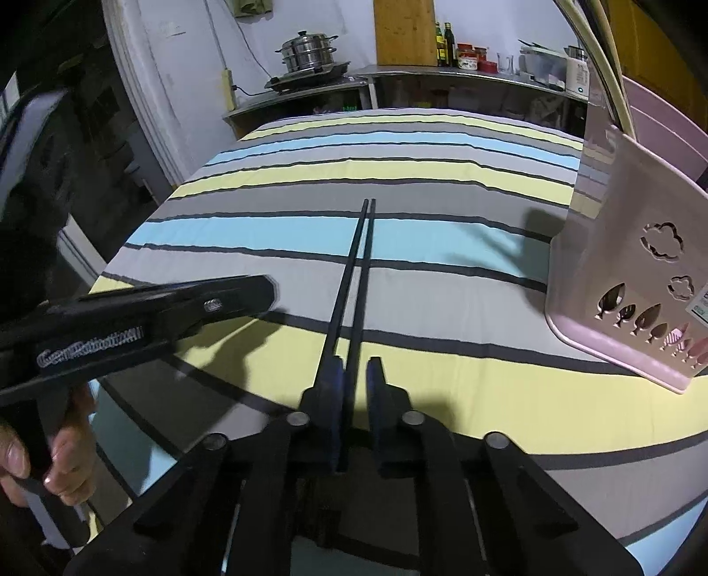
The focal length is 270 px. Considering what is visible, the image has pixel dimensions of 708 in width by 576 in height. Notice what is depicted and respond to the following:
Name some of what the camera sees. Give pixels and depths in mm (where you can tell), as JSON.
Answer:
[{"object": "black chopsticks", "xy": [360, 292], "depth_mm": 160}, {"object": "striped cloth", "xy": [398, 177], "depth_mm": 236}, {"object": "pink holder", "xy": [628, 282]}]

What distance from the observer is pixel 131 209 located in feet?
7.382

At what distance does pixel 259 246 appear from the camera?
0.685ft

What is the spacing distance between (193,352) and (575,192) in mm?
273

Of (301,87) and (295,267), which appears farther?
(301,87)

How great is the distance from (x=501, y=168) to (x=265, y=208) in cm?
24.4

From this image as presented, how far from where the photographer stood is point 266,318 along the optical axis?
162 mm

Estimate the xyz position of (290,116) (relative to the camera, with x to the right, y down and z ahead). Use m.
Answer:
(-0.316, -0.928, 1.153)

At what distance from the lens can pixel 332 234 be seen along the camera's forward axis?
200 mm

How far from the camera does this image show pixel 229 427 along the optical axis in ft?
0.397

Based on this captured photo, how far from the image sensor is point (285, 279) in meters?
0.180

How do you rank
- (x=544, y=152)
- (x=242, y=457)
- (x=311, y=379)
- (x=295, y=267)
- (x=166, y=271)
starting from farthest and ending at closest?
(x=544, y=152) → (x=166, y=271) → (x=295, y=267) → (x=311, y=379) → (x=242, y=457)

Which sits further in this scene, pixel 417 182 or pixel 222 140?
pixel 222 140

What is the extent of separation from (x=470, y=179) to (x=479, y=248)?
96 millimetres

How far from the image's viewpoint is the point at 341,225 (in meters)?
0.206

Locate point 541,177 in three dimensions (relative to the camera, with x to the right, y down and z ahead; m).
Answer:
(0.197, -0.125, 0.213)

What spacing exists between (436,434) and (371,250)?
133 millimetres

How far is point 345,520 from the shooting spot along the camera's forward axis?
0.086m
